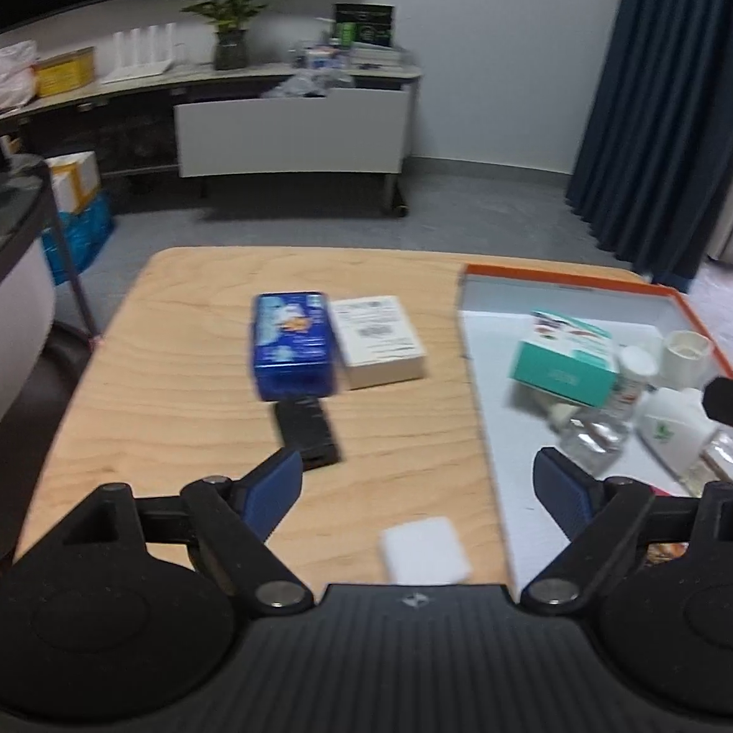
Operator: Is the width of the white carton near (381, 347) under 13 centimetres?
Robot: Yes.
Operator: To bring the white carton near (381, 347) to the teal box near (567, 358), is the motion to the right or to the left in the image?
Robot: Right.
